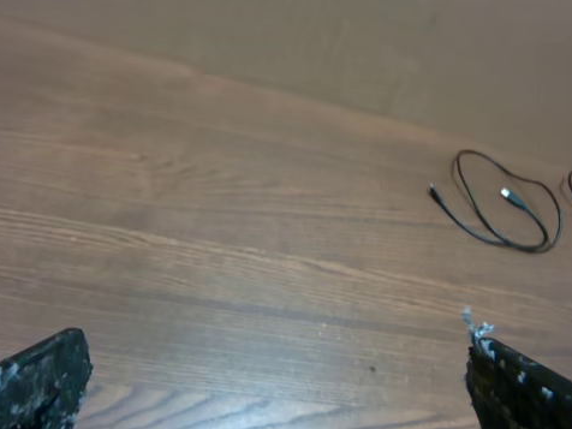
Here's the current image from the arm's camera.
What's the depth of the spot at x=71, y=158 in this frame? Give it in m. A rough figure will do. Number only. 0.46
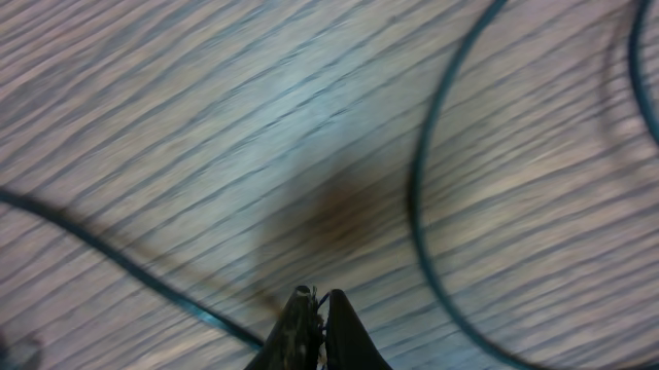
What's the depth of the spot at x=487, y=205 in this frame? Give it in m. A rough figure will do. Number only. 0.13
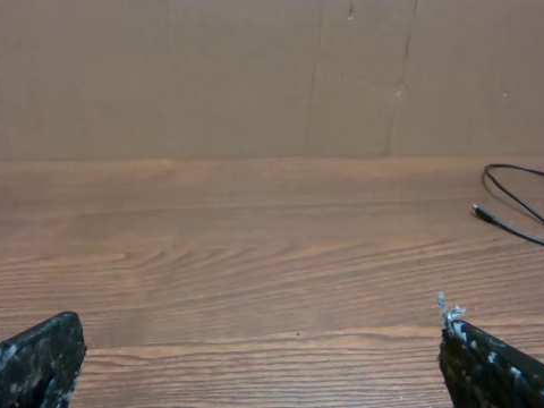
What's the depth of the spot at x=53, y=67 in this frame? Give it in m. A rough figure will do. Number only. 0.53
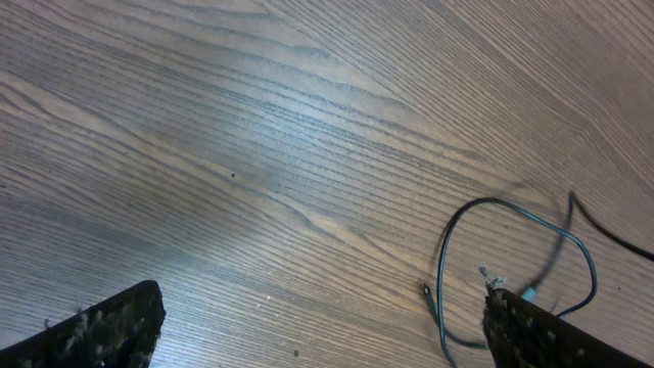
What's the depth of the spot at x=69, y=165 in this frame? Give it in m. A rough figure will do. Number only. 0.22
